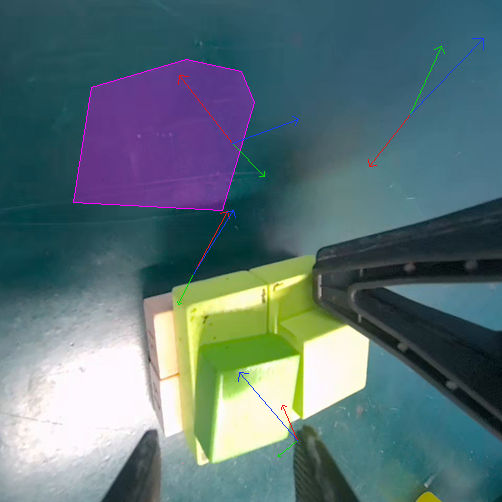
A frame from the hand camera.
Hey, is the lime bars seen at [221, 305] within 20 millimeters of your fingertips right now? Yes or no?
No
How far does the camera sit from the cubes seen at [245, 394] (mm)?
The depth of the cubes seen at [245, 394] is 109 millimeters.
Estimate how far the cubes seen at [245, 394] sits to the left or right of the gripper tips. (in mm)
The side offset from the fingertips to the cubes seen at [245, 394] works out to 7 millimeters to the right.
